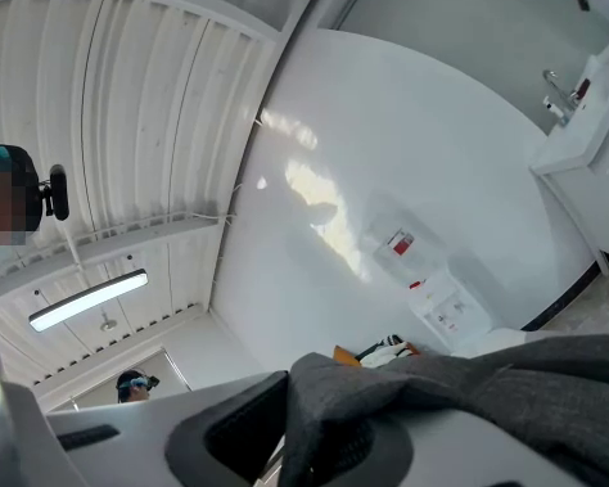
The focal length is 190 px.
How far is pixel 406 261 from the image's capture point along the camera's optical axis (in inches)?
38.82

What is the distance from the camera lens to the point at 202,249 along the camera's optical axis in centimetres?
246.5

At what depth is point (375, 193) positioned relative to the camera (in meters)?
1.277

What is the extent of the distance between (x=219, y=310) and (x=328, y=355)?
2207mm

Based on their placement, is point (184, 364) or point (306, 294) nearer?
point (306, 294)

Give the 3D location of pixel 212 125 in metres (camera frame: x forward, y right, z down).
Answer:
(1.565, -0.805, -1.095)

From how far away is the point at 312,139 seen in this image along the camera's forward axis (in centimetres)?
146.2

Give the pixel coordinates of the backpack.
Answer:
(505, 382)

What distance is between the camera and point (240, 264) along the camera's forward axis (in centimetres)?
236.8

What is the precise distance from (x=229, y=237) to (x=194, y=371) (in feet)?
7.038

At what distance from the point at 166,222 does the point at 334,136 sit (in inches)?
69.78

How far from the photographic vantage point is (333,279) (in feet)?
5.284

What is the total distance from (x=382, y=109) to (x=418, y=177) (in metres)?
0.497

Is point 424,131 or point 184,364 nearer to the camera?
point 424,131

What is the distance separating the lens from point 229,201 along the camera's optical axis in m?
2.082

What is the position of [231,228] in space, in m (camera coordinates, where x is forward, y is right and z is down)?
(2.315, -0.889, -0.206)

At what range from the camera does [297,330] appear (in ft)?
6.595

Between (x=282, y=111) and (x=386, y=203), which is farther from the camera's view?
(x=282, y=111)
